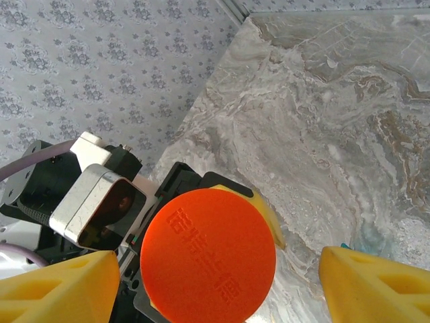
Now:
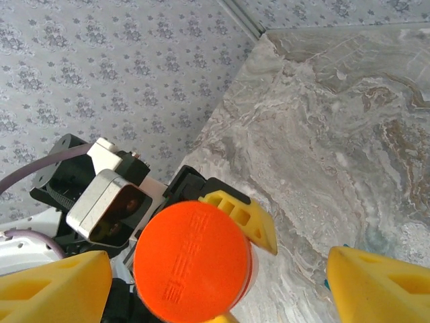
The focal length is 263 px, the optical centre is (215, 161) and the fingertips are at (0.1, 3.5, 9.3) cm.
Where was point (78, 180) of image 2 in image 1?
[54, 191]
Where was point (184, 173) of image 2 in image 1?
[177, 170]
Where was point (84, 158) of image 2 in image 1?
[63, 162]
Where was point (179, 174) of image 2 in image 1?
[172, 171]
